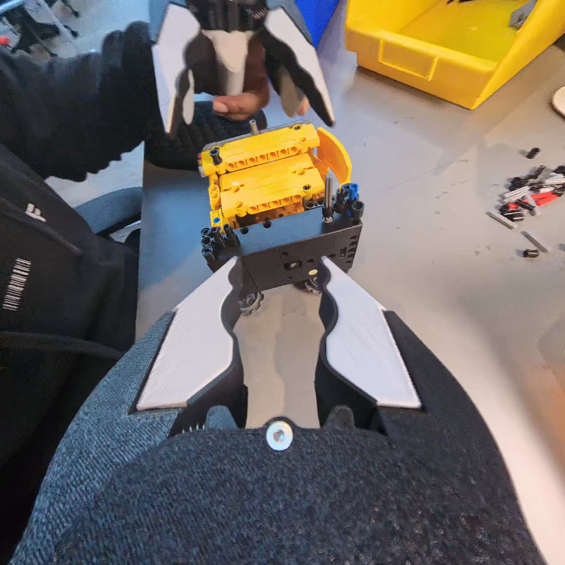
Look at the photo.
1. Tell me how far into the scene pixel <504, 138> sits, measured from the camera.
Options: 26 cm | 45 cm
26 cm
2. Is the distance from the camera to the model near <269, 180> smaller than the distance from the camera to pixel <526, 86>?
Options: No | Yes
Yes
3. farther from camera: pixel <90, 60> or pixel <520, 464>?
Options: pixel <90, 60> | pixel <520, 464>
pixel <90, 60>
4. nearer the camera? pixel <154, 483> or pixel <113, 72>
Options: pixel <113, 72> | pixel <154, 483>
pixel <154, 483>
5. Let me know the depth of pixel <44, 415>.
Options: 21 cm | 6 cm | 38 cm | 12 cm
21 cm
